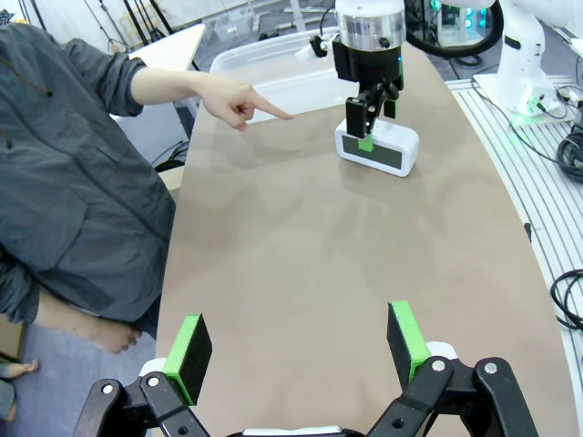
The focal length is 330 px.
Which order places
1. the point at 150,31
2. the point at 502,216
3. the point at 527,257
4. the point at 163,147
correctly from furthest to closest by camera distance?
the point at 150,31 → the point at 163,147 → the point at 502,216 → the point at 527,257

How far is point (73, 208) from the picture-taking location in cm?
45.2

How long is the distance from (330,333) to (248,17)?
3574mm

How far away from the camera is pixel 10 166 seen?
1.136 ft

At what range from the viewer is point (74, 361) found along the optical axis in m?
1.527

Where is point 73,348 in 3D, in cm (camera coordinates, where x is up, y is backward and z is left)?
(-74.5, -157.9, 132.4)

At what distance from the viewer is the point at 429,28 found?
7.147 feet

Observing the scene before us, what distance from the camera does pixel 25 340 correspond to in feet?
5.557

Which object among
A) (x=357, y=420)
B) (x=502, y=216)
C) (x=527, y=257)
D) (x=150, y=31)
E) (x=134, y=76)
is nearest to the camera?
(x=357, y=420)

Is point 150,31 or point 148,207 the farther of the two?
point 150,31

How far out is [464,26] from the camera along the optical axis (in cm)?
211.1

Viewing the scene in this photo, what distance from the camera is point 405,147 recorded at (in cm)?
48.3

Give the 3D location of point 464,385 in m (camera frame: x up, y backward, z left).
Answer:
(-0.051, -0.087, -0.054)

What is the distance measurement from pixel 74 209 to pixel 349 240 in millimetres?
444

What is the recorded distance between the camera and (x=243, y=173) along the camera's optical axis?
2.055 ft

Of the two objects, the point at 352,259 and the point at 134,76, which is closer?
the point at 352,259

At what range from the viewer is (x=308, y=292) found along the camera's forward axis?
467 millimetres

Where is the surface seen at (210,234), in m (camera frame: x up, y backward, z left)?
(-0.018, -0.564, 0.144)

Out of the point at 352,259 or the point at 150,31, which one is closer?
the point at 352,259

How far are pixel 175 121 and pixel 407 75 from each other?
7.197 feet

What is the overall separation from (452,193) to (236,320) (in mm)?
394

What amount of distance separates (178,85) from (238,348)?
44.9 cm

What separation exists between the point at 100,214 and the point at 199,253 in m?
0.189
